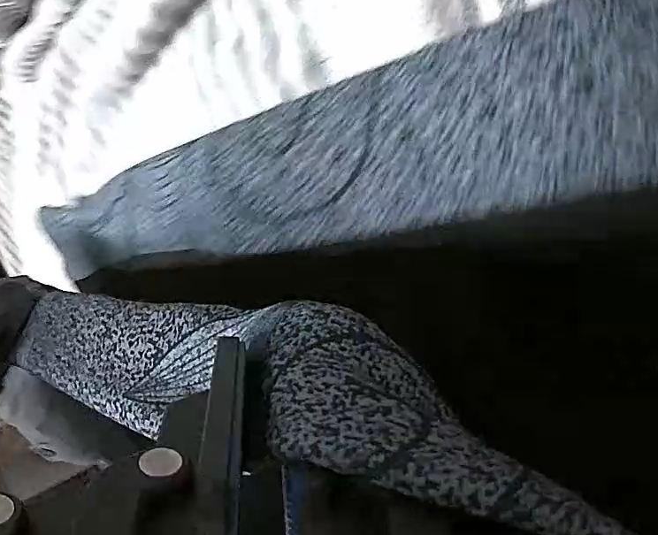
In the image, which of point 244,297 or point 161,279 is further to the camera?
point 161,279

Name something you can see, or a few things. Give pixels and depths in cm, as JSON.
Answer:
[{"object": "pants", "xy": [356, 398], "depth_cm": 8.8}]

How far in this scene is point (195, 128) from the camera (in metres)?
0.18

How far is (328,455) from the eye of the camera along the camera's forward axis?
0.266 feet

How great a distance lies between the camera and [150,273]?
22.0 centimetres

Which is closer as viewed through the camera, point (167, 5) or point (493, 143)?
point (493, 143)

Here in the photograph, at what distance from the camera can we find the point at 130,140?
213 mm

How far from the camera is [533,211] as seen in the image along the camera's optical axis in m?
0.10

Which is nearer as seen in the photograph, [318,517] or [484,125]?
[318,517]

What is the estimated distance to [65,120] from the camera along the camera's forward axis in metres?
0.27

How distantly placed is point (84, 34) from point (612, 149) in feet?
0.71

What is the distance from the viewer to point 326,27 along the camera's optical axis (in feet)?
0.43

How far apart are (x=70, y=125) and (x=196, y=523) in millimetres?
261

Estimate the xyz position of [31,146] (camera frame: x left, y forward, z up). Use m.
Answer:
(0.219, 0.349, 0.088)

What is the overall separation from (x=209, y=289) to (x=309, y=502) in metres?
0.13

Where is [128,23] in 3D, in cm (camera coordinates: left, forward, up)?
(7.7, 18.5, 9.5)

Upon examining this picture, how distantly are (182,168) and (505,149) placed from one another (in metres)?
0.12

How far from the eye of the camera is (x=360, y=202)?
13.5 centimetres
